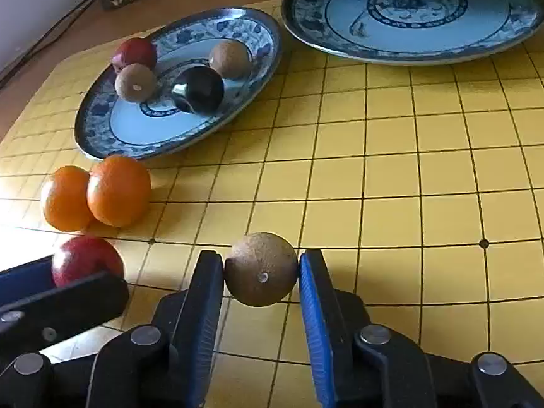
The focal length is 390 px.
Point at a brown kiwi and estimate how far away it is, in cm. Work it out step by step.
Location: (260, 268)
Edges: (260, 232), (260, 306)
Apparent size = 306 - 232 = 74 px
Actual size ≈ 2.4 cm
Distance from the camera = focal length · actual size / apparent size = 390 · 2.4 / 74 = 12.6 cm
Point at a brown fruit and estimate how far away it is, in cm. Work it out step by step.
Location: (228, 57)
Edges: (215, 46), (247, 72)
Apparent size = √((247 - 215)² + (72 - 46)²) = 41 px
Actual size ≈ 2.4 cm
Distance from the camera = focal length · actual size / apparent size = 390 · 2.4 / 41 = 22.8 cm
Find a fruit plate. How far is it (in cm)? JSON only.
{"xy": [147, 129], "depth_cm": 22.7}
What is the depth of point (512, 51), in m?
0.177
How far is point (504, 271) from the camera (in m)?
0.112
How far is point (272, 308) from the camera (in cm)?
13.5
